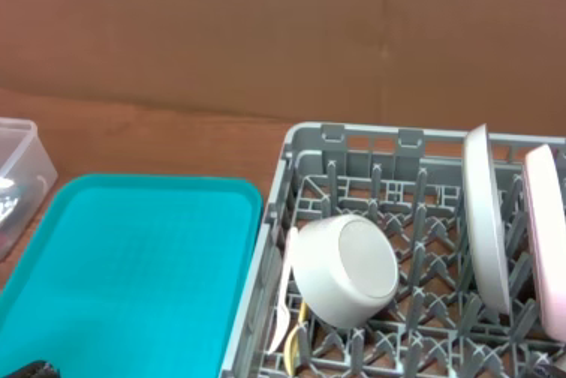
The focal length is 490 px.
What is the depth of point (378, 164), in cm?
61.7
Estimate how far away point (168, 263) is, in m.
0.617
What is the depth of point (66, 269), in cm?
62.7
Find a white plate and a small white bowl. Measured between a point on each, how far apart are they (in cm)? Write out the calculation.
White plate: at (484, 219), depth ≈ 39.2 cm
Small white bowl: at (345, 258), depth ≈ 45.9 cm
Gap in the image plane ≈ 11.1 cm
Depth gap = 45.9 - 39.2 = 6.7 cm
Total distance = √(gap in the image plane² + depth gap²) = √(11.1² + 6.7²) = 13.0 cm
